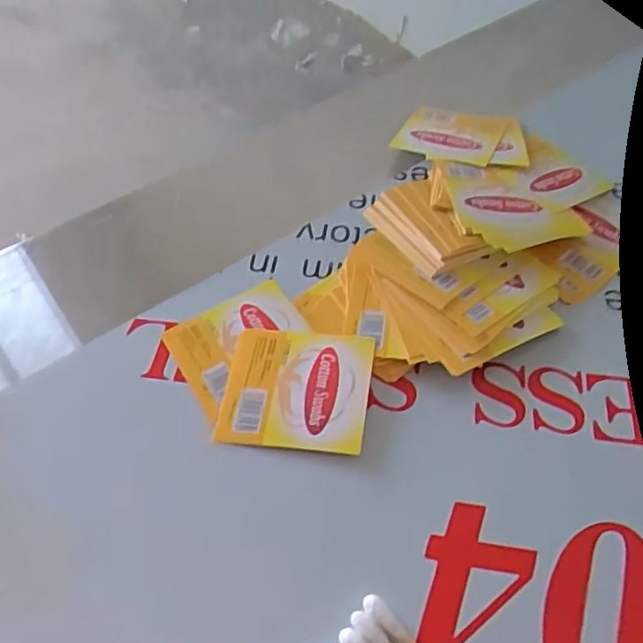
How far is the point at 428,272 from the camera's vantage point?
211 mm

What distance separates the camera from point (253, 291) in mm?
222

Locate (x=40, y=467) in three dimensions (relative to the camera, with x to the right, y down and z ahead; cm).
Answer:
(-8.1, 4.2, 18.4)

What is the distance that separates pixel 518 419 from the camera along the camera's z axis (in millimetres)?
188

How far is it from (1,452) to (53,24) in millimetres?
1246

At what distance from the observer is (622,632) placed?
0.15m

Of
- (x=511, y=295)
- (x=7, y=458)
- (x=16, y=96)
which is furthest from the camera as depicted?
(x=16, y=96)

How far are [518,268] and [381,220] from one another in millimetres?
51

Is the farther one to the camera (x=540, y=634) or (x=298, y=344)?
(x=298, y=344)

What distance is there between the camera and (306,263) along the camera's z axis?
0.23 meters

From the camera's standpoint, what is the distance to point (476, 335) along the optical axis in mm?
198

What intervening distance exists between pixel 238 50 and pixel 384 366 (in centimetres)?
113.6

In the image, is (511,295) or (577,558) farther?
(511,295)

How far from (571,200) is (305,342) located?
0.12 metres

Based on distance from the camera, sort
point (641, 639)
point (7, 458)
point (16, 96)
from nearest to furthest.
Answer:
1. point (641, 639)
2. point (7, 458)
3. point (16, 96)

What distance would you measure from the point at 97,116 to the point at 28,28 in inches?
14.92

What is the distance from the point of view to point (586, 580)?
0.16 meters

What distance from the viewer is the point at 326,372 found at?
0.643ft

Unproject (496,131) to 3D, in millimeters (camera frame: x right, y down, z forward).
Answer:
(73, -79, 263)

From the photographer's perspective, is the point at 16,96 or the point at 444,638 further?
the point at 16,96

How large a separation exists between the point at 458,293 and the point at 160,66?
48.22 inches

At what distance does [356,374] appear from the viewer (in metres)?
0.20

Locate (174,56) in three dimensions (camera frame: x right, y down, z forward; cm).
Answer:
(-28.3, -51.0, 122.6)
